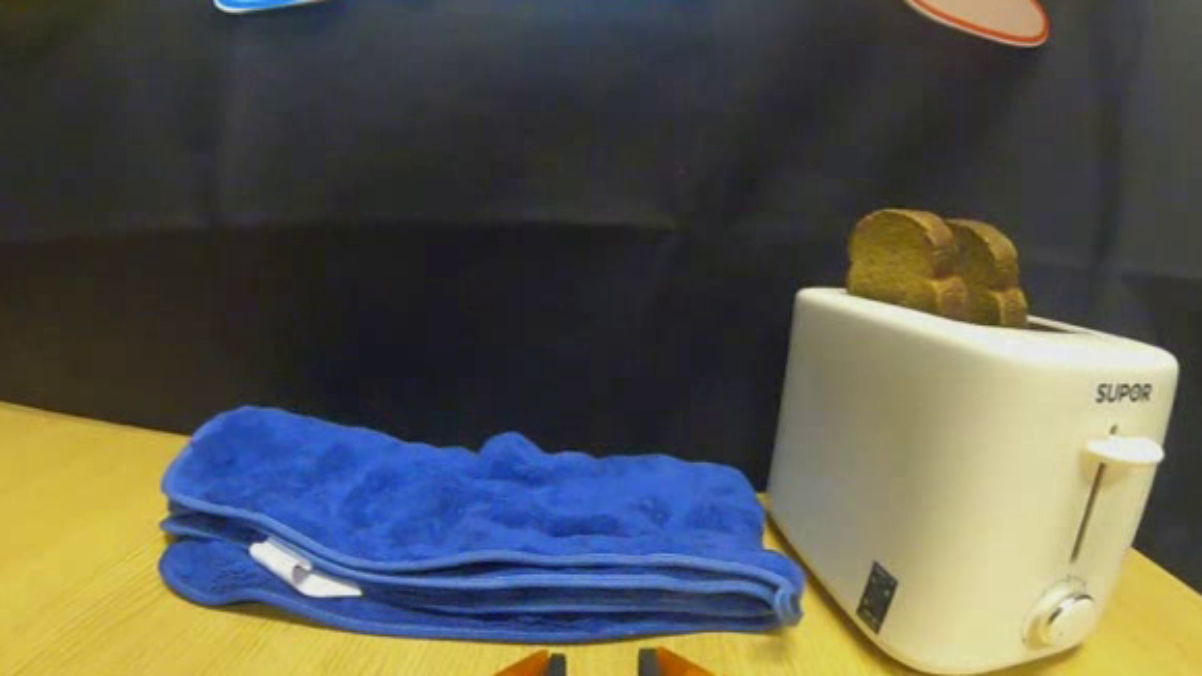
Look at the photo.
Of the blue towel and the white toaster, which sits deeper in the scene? Out of the blue towel and the white toaster, the one further from the camera is the blue towel.
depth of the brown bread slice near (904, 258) The depth of the brown bread slice near (904, 258) is 30.0 centimeters.
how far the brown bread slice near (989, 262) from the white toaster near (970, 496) A string stretched from the brown bread slice near (989, 262) to the white toaster near (970, 496) would measure 14.2 centimeters.
